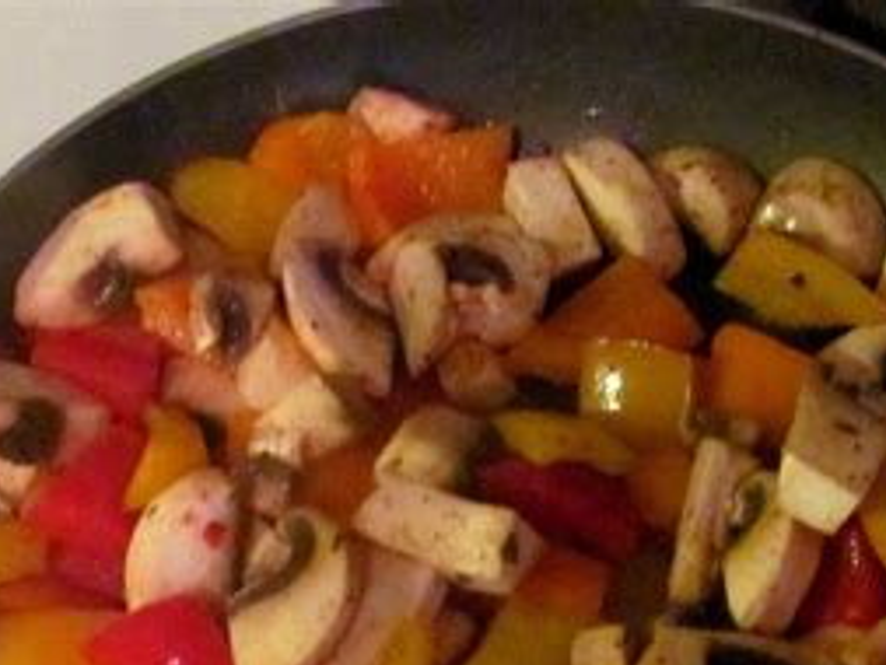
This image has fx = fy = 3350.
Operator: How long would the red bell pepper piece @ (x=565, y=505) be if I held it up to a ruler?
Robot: 3.4 cm
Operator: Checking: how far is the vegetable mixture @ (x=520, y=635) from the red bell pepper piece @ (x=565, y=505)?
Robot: 2.8 cm
